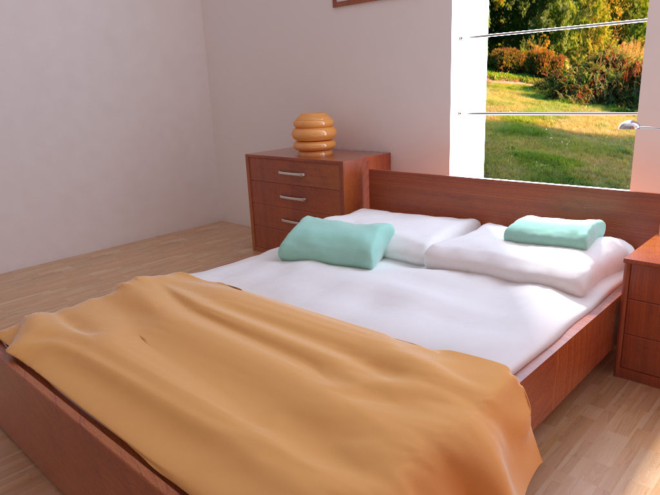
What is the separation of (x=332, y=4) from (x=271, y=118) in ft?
2.94

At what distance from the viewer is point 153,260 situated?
3571 millimetres

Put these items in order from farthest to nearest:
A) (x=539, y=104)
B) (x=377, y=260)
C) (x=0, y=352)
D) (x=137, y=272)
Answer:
(x=539, y=104) > (x=137, y=272) > (x=377, y=260) > (x=0, y=352)

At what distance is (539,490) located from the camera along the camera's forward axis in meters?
1.45

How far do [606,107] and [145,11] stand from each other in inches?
135

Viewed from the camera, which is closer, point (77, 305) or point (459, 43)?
point (77, 305)

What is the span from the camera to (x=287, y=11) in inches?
141

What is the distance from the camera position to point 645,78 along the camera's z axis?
91.3 inches

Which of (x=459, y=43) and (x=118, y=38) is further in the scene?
(x=118, y=38)

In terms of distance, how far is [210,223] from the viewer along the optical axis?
4504 millimetres

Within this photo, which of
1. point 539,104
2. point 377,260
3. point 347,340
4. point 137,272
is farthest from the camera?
point 539,104

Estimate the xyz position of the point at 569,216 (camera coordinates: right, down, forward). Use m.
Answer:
(1.01, -0.13, 2.41)

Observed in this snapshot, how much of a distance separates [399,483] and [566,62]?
167 inches

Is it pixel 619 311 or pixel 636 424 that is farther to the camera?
pixel 619 311

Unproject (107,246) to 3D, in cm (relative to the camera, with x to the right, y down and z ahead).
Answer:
(-152, -1, 391)

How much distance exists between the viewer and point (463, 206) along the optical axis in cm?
275

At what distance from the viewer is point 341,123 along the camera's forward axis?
11.4 ft

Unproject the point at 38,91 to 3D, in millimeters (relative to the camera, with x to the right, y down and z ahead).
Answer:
(-1754, -940, 3437)

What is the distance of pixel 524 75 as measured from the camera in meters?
4.62

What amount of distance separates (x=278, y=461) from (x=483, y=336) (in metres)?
0.76

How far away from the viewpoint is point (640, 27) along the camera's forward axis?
4.09 metres

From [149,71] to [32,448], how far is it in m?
2.95

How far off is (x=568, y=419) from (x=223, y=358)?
41.7 inches
